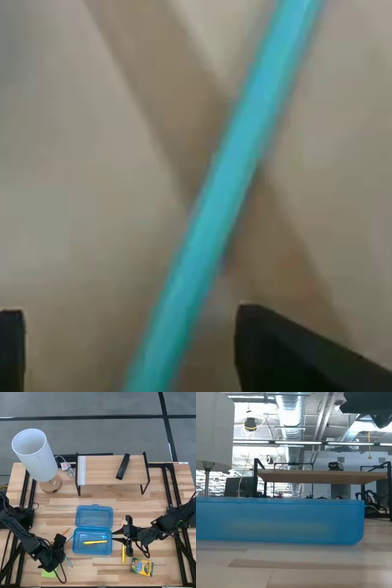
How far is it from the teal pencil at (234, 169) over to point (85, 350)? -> 1.8 inches
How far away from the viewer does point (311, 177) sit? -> 4.8 inches
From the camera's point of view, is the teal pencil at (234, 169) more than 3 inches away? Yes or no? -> yes
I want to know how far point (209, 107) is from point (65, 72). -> 1.2 inches
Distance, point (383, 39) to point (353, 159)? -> 0.9 inches
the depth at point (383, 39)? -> 4.9 inches
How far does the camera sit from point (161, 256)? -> 4.7 inches
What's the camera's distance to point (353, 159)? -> 4.8 inches
